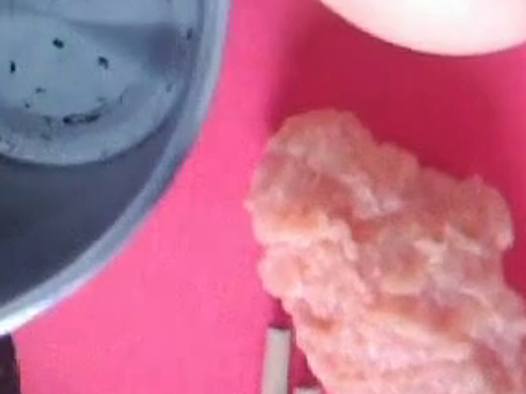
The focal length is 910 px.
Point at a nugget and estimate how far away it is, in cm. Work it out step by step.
Pixel: (400, 302)
Endpoints: (294, 339), (510, 285)
Apparent size = sqrt((510 - 294)^2 + (339 - 285)^2) = 223 px
True size: about 3.7 cm
Distance from the camera = focal length * true size / apparent size = 910 * 3.7 / 223 = 15.1 cm
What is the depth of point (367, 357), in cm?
15.1
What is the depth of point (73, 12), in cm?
16.6
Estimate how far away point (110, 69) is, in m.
0.167
